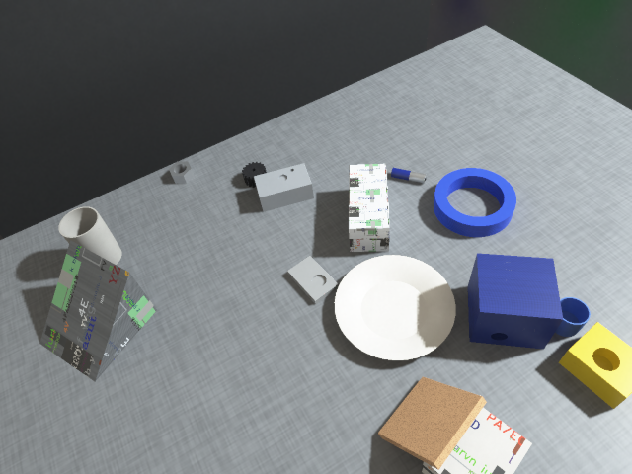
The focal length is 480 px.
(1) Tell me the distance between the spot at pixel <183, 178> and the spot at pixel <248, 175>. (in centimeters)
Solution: Approximately 10.8cm.
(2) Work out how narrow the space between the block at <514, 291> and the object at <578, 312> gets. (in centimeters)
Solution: Approximately 0.9cm.
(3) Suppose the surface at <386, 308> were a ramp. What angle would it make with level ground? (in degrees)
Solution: Approximately 0°.
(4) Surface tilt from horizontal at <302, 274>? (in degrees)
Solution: Approximately 0°.
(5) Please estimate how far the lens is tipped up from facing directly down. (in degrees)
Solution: Approximately 38°.
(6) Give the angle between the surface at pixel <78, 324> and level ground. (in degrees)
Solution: Approximately 39°.
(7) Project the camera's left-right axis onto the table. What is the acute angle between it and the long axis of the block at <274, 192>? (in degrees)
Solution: Approximately 15°.
